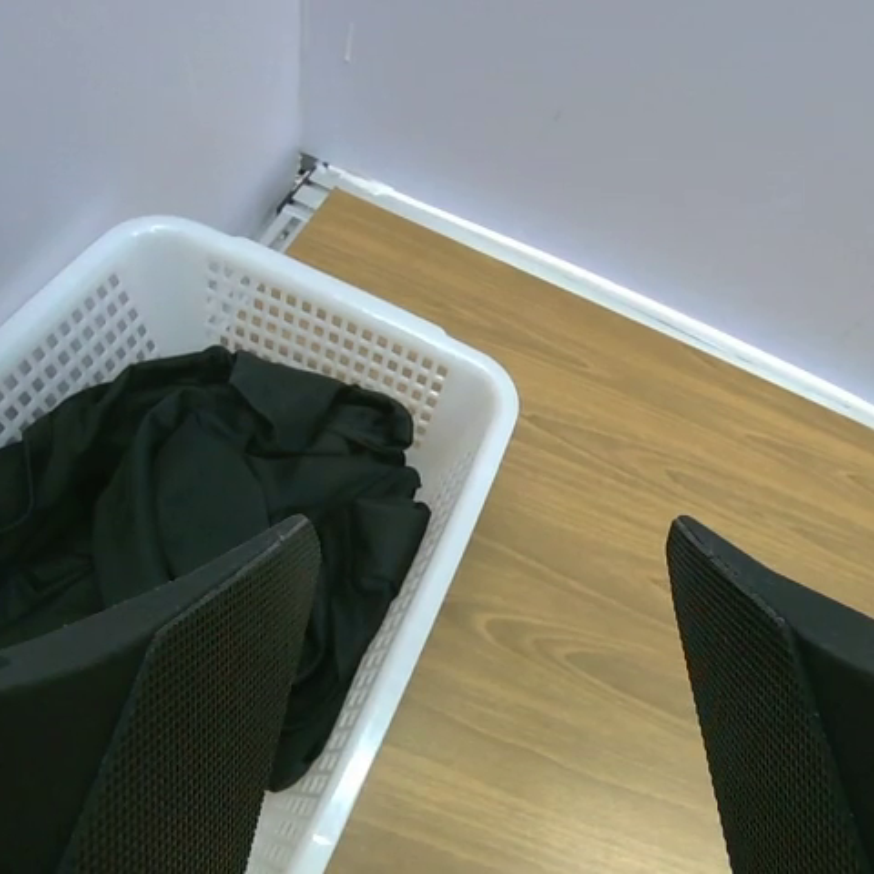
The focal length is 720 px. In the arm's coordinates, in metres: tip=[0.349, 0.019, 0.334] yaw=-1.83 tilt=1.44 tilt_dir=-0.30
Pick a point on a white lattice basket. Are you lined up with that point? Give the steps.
White lattice basket: pixel (323, 337)
Where the gripper would land if it went straight down: (375, 727)
Offset right in the picture ≈ -0.056 m
Offset up in the picture ≈ 0.237 m
Picture right, in the arm's axes = (cos(yaw), sin(yaw)) = (cos(-1.83), sin(-1.83)) = (-0.256, -0.967)
Picture up, in the arm's axes = (-sin(yaw), cos(yaw)) = (0.967, -0.256)
Move = offset right * picture right + offset up * picture up = -0.056 * (-0.256, -0.967) + 0.237 * (0.967, -0.256) = (0.244, -0.007) m
Target = tip + move = (0.349, 0.019) + (0.244, -0.007) = (0.593, 0.012) m
Distance to move = sqrt(0.244^2 + (-0.007)^2) = 0.244 m
Lined up (within 0.02 m)? 0.244 >= 0.02, so no
